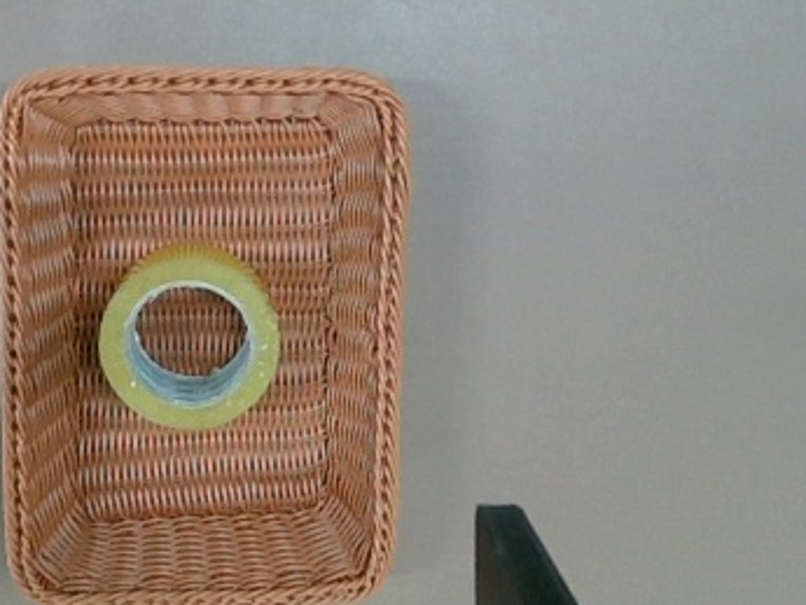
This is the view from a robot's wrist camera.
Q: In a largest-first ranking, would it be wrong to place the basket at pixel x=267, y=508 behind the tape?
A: Yes.
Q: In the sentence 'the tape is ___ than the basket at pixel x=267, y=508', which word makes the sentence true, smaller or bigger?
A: Smaller.
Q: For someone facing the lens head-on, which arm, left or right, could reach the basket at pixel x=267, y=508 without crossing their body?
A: Right.
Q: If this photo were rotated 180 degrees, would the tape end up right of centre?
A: Yes.
